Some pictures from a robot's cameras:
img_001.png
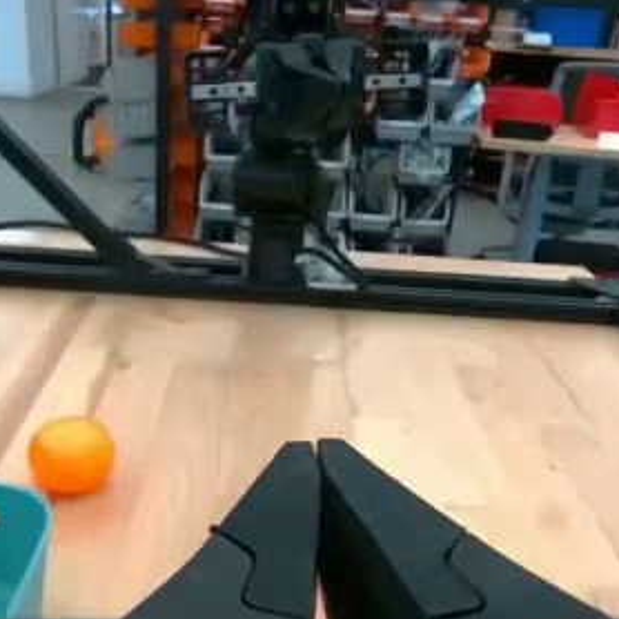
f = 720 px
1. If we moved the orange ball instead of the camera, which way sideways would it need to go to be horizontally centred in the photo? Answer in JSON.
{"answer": "right"}
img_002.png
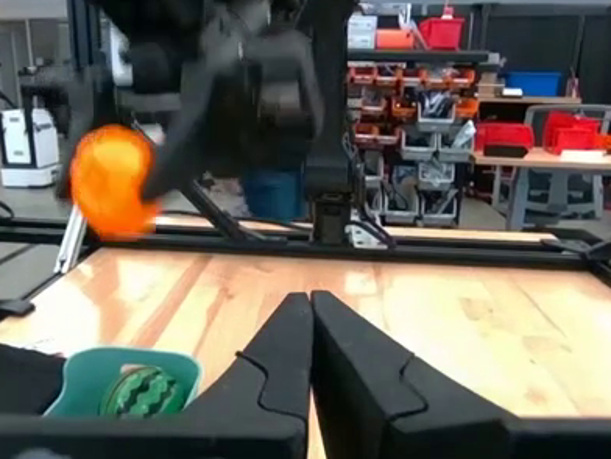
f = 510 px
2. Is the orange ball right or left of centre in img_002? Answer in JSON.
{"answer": "left"}
